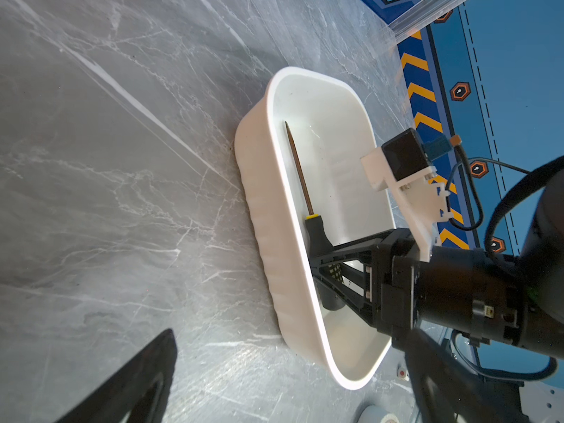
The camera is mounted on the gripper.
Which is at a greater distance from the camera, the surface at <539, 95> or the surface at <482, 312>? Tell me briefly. The surface at <539, 95>.
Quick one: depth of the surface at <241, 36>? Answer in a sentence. I'd say 24.3 cm.
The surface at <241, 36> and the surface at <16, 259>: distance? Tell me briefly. 24.2 cm
